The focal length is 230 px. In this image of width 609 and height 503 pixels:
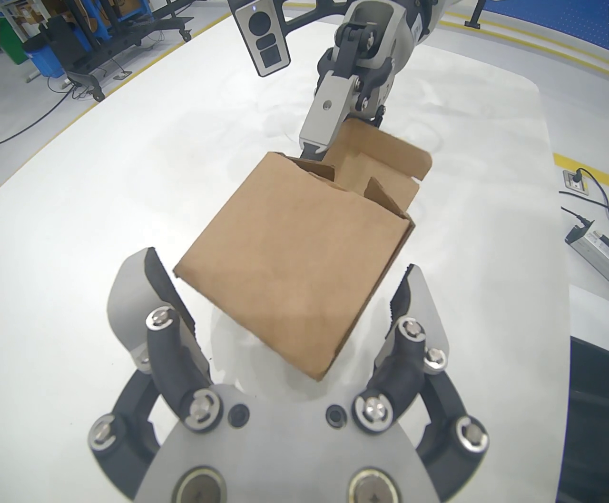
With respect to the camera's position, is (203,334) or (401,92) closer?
(203,334)

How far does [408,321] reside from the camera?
0.281 feet

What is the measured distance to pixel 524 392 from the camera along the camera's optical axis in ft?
0.481

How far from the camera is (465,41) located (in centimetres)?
171.4

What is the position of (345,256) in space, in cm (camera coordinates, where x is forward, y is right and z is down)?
(10.4, 2.5, 0.0)

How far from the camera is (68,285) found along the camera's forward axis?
0.614 feet

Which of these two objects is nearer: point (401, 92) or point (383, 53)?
point (383, 53)

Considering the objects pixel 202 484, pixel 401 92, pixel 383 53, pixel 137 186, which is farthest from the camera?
pixel 401 92

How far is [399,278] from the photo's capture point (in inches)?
7.38

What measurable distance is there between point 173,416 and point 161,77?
44.8 cm

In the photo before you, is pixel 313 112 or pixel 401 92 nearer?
pixel 313 112

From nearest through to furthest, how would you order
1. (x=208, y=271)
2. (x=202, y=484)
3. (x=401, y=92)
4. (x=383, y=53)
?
1. (x=202, y=484)
2. (x=208, y=271)
3. (x=383, y=53)
4. (x=401, y=92)

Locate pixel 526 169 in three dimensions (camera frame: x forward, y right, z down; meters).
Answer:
(0.245, 0.274, -0.100)

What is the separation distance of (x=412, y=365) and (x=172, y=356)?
76mm

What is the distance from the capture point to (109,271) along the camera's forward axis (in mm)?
192

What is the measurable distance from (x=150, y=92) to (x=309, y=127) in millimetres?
323

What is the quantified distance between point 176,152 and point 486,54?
2605 mm

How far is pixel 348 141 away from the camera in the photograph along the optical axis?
18.4cm

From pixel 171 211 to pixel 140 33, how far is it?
103.61 inches

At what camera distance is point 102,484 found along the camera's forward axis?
0.124 meters

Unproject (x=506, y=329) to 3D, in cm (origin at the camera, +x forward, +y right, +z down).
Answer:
(16.7, 16.7, 5.8)

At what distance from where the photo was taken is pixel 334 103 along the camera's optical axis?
139 millimetres

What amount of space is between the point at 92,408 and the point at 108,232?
14.8 cm
